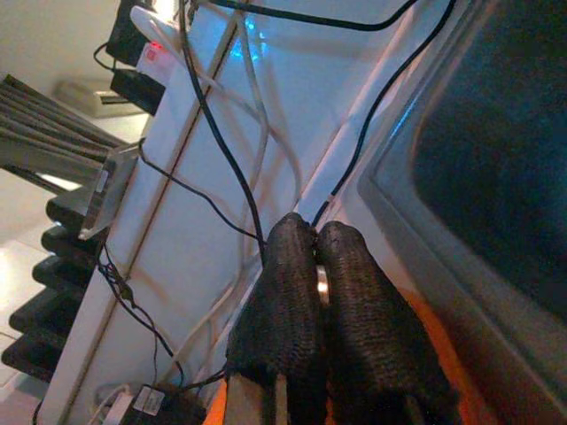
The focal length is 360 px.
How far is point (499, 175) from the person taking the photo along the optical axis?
0.307 metres

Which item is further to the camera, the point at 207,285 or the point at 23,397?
the point at 23,397

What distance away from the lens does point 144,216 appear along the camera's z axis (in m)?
0.460

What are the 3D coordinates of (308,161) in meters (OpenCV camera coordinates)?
(0.029, -0.068, 0.447)

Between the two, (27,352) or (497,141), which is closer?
(497,141)

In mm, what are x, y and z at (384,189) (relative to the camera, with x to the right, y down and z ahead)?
(87, -23, 314)

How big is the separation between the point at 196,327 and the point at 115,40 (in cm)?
40.2

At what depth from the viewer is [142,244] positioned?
1.603ft

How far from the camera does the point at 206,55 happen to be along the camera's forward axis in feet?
1.270

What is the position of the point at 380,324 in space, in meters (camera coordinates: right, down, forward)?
(0.016, 0.019, 0.061)

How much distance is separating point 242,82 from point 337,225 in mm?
364

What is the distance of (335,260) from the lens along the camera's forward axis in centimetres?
7.8

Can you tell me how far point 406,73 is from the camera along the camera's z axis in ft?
1.266

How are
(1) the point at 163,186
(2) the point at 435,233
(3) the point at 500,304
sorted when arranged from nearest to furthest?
1. (3) the point at 500,304
2. (2) the point at 435,233
3. (1) the point at 163,186

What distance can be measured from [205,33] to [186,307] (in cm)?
36.3

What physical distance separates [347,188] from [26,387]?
26.17 inches

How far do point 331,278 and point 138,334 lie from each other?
54.7cm

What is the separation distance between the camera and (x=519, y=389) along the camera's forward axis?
114mm

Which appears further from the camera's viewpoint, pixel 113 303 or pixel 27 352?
pixel 27 352

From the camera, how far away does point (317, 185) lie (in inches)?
17.65

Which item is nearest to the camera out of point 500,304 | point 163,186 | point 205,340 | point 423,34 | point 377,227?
point 500,304

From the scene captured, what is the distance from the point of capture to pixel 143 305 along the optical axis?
0.524 m

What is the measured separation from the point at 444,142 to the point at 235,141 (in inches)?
9.37
